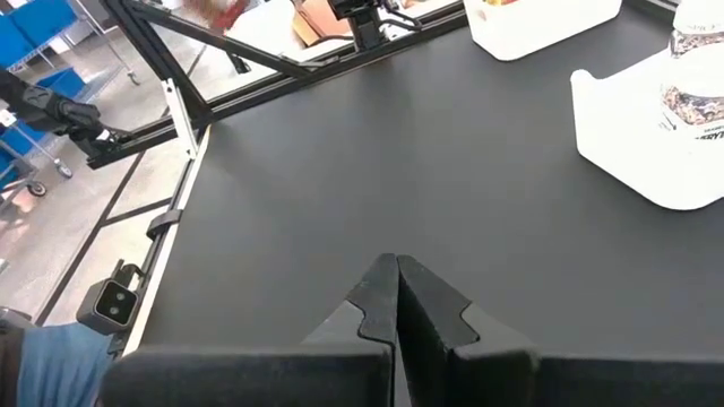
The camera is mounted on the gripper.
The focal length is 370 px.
<question>Along the viewing direction, how far away is the surface at [50, 301]? Roughly is fine. Reply in plain English.</question>
<answer>Roughly 193 centimeters.</answer>
<question>distance from camera to the surface at [618, 39]? Roughly is fine. Reply in plain English.</question>
<answer>I'd estimate 48 centimeters.</answer>
<question>How far does the surface at [50, 301] sit from the surface at [158, 189]? Roughly is fine. Reply in plain English.</question>
<answer>It's about 83 centimeters.</answer>
<question>which is deeper the surface at [82, 219] or the surface at [175, 104]
Reply in plain English.</question>
<answer>The surface at [82, 219] is the farther one.</answer>
<question>Based on this photo, what's the distance between the surface at [175, 104] and the surface at [447, 360]? Roughly is fine. Reply in plain English.</question>
<answer>It's about 73 centimeters.</answer>
<question>I'd like to know the distance between the surface at [8, 241] and the surface at [618, 39]. Roughly is fine. Reply in plain English.</question>
<answer>I get 358 centimeters.</answer>
<question>i need the depth for the surface at [447, 360]
Roughly is fine. Reply in plain English.</question>
<answer>I'd estimate 6 centimeters.</answer>
<question>Depth of the surface at [8, 241] from the viewer? Roughly is fine. Reply in plain English.</question>
<answer>The surface at [8, 241] sits about 259 centimeters away.</answer>
